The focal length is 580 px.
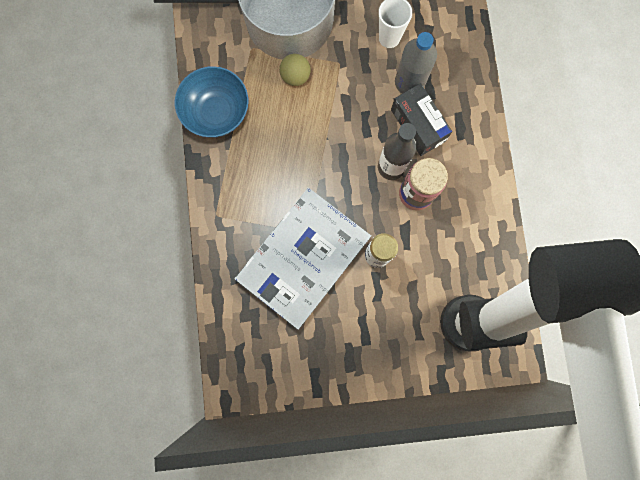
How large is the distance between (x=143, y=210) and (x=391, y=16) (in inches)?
40.52

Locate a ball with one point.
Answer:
[294,69]

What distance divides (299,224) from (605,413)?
70.4cm

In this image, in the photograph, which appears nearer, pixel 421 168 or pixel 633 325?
pixel 421 168

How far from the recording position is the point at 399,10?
1.21 meters

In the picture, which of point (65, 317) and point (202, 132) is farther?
point (65, 317)

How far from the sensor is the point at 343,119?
1.25 meters

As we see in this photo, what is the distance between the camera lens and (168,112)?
1.90m

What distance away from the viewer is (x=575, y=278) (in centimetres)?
60.6

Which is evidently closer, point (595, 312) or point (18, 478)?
point (595, 312)

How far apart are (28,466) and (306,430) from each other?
125.0 cm

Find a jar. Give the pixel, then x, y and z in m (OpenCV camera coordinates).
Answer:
(423,184), at (0.193, -0.103, 1.071)

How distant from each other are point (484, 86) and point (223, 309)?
74.0 cm

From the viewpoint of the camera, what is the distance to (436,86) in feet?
4.13

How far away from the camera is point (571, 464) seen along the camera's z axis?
5.717 ft

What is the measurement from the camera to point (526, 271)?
1201 millimetres

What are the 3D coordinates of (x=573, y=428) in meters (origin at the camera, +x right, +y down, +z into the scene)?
(0.774, 0.576, 1.757)

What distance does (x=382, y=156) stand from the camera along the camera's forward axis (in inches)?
44.84

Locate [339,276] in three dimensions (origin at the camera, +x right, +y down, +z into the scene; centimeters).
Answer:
(4.1, 7.6, 119.9)
